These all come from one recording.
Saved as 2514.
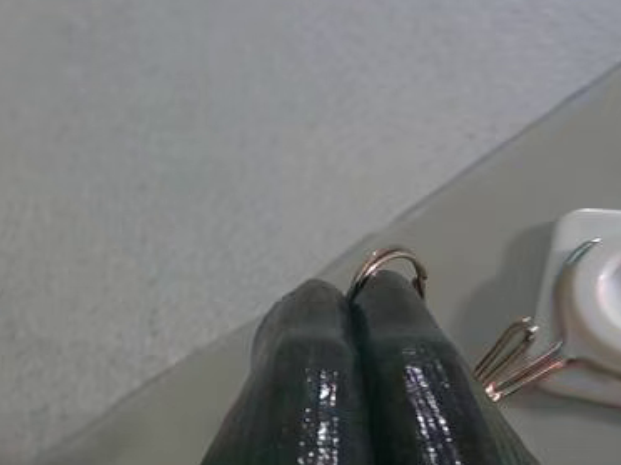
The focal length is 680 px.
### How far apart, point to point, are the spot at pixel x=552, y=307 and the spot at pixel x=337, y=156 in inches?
Close to 2.7 inches.

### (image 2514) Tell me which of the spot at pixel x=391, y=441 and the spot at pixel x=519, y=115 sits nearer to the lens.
The spot at pixel x=391, y=441 is closer.

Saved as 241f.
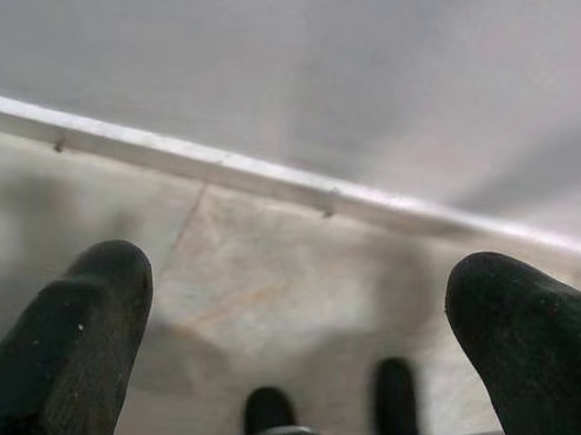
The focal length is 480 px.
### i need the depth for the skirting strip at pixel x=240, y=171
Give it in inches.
Close to 23.6 inches.

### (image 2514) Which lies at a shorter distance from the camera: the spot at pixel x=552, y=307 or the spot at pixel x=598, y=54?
It looks like the spot at pixel x=552, y=307 is nearer.

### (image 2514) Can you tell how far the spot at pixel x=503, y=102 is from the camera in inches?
6.7 inches.

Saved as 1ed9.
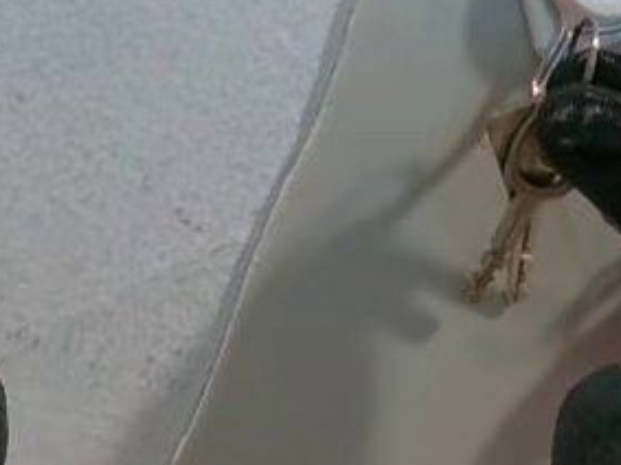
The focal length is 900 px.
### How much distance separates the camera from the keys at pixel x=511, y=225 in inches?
9.0 inches, roughly.

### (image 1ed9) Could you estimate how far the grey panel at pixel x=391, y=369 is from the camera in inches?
It's roughly 9.3 inches from the lens.

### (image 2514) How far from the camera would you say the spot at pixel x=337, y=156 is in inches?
About 7.1 inches.

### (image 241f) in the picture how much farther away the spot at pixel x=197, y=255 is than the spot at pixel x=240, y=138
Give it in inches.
Around 4.6 inches deeper.

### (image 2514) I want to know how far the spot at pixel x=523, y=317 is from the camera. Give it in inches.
It's about 5.3 inches away.

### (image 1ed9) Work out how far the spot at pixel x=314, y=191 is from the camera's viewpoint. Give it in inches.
8.7 inches, roughly.

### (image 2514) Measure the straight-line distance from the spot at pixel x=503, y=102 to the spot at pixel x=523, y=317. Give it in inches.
Around 2.4 inches.

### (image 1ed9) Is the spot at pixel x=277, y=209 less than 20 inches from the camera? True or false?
True.

